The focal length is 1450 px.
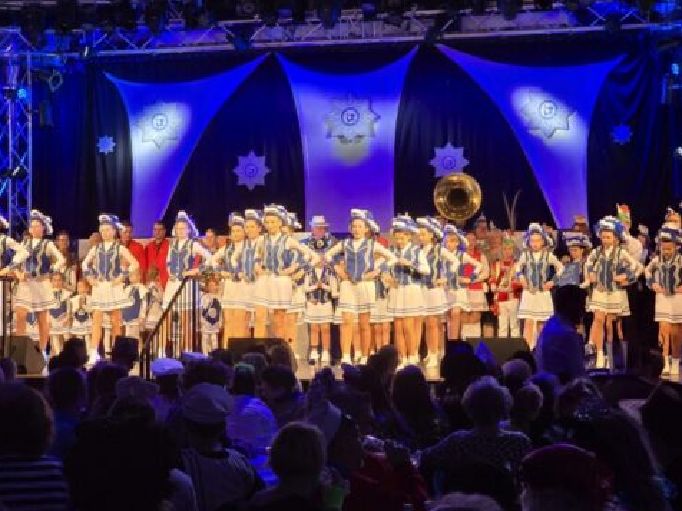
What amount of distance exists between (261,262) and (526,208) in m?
5.24

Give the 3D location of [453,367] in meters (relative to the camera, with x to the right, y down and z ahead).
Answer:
(0.65, 0.65, 8.41)

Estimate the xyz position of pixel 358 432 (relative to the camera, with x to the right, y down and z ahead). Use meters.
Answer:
(0.09, 0.87, 7.09)

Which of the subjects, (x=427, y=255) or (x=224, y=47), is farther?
(x=224, y=47)

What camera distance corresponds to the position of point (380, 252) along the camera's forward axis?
19692 mm

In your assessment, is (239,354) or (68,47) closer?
(239,354)

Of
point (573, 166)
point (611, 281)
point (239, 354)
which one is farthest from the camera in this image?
point (573, 166)

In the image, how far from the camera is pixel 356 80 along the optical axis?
77.0ft

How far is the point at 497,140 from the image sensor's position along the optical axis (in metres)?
23.3

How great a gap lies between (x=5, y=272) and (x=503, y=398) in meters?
14.7

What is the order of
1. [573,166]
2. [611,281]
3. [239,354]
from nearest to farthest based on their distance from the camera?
[239,354], [611,281], [573,166]

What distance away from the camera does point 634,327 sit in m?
21.3

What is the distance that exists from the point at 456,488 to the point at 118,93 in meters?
20.9

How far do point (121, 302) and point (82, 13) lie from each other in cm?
487

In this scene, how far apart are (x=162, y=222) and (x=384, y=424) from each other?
16.5 metres

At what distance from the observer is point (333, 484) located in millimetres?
5295

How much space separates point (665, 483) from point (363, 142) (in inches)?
732

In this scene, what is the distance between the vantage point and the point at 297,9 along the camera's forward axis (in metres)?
21.4

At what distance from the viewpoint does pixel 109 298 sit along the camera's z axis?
2076 cm

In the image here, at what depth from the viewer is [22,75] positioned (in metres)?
24.2

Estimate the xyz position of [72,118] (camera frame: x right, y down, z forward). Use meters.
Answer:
(-4.64, -2.38, 24.86)

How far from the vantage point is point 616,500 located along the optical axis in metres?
4.45
